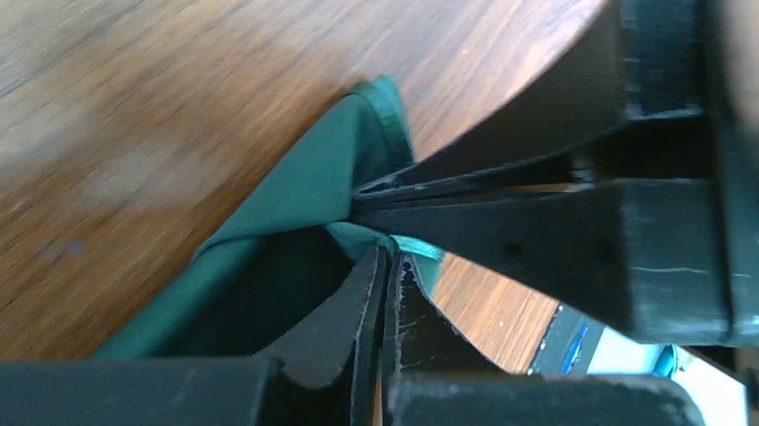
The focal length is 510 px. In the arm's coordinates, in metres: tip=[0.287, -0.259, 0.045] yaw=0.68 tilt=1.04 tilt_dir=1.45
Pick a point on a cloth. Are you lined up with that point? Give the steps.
Cloth: at (284, 251)
Spot straight below the gripper: (389, 261)
Gap right in the image ≈ -0.013 m
Gap up in the image ≈ -0.001 m
Image right, in the arm's axes = (cos(yaw), sin(yaw)) = (cos(0.68), sin(0.68)) = (0.778, 0.629)
Image up, in the arm's axes = (-sin(yaw), cos(yaw)) = (-0.629, 0.778)
Move = gap right * image right + gap up * image up = -0.013 * (0.778, 0.629) + (-0.001) * (-0.629, 0.778) = (-0.009, -0.009) m
Goal = tip + move = (0.287, -0.259) + (-0.009, -0.009) = (0.278, -0.268) m
Length of the move = sqrt((-0.009)^2 + (-0.009)^2) = 0.013 m
Lined up (within 0.02 m)? 0.013 < 0.02, so yes
